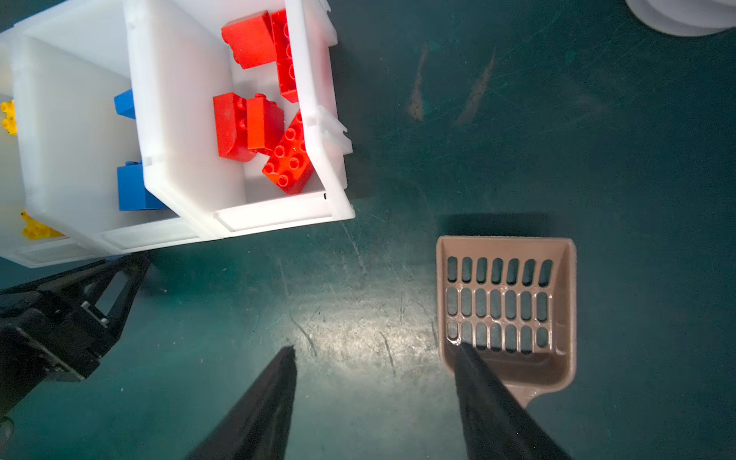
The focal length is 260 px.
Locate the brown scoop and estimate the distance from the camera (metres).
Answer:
(505, 303), 0.200 metres

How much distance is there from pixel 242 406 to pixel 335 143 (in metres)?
0.142

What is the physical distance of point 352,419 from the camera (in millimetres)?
230

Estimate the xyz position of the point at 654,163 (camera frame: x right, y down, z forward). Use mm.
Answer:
(199, -32, 181)

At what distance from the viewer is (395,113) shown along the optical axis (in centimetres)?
22.0

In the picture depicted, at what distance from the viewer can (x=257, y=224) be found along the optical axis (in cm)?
20.8

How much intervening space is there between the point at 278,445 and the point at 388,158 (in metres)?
0.185

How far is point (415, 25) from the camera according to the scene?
0.216 metres

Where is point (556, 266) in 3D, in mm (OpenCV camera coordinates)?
(133, 36, 184)

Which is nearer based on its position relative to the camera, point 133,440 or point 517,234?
point 517,234

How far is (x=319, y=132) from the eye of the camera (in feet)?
0.500

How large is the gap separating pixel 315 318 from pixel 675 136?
0.988 feet

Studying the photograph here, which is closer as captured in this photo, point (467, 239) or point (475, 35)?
point (467, 239)

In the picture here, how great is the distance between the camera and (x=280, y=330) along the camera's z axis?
9.62 inches

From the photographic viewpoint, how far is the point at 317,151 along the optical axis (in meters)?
0.154

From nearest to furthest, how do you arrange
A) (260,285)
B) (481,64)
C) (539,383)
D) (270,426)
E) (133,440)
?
(270,426), (539,383), (481,64), (260,285), (133,440)

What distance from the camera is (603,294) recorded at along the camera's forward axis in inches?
7.40

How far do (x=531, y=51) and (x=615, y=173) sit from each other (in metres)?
0.104
